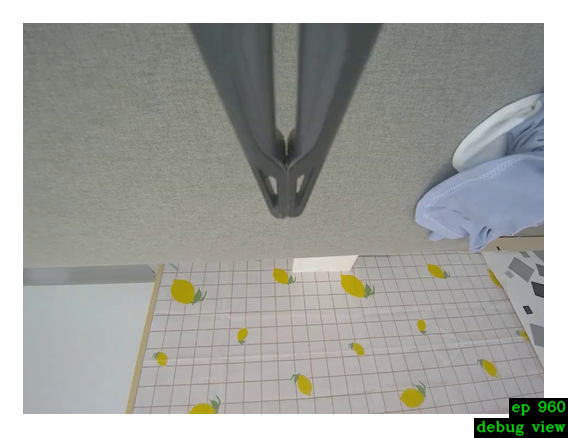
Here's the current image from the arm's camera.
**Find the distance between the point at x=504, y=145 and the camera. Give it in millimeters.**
246 mm

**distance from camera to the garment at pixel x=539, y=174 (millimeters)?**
209 mm

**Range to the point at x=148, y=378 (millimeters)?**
698 mm

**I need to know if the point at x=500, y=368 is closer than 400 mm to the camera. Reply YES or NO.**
NO

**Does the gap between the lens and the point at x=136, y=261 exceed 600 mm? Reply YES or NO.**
NO

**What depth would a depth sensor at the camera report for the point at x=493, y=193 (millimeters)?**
235 mm

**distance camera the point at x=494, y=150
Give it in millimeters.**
251 mm

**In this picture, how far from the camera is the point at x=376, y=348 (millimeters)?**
762 mm

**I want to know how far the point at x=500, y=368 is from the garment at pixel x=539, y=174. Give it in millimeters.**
828 mm

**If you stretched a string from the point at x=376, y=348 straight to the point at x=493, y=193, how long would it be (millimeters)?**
673 mm

